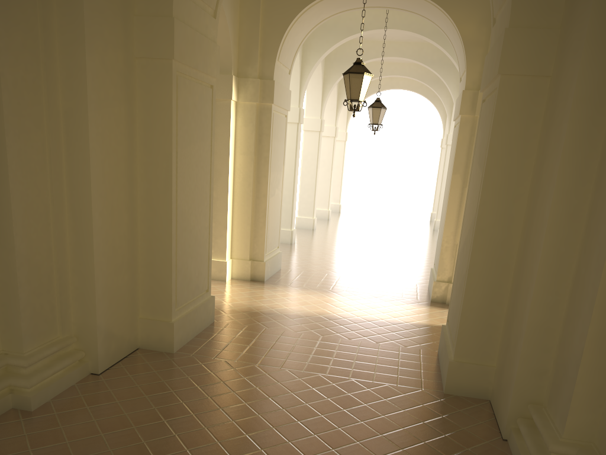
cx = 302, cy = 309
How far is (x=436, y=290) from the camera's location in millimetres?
10448

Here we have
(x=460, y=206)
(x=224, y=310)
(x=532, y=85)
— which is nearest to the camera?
(x=532, y=85)

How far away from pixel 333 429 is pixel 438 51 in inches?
639

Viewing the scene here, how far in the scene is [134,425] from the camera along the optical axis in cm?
504

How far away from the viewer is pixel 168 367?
21.1ft

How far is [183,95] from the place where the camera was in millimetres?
6303

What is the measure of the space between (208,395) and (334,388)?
4.89 ft

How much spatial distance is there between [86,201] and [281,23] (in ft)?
20.6

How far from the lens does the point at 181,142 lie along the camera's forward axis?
253 inches

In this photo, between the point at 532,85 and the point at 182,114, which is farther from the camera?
the point at 182,114

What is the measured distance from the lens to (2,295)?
5.13 metres

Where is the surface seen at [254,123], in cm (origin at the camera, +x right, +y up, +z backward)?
(-97, 369, -1024)

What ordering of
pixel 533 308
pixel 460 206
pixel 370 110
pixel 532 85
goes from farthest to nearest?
pixel 370 110 > pixel 460 206 > pixel 532 85 > pixel 533 308

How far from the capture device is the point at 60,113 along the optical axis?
530 cm

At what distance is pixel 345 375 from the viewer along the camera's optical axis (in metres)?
6.58

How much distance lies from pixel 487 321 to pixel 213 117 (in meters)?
4.63

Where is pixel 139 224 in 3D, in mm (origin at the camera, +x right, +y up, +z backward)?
(-2058, 1077, -6541)

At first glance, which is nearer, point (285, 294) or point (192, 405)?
point (192, 405)

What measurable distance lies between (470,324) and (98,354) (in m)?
4.34

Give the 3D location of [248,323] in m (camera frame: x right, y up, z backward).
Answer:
(-0.87, -0.21, -8.34)

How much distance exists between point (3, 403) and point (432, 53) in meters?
17.3

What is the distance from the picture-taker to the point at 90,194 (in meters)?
5.48

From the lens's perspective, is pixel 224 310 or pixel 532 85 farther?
pixel 224 310
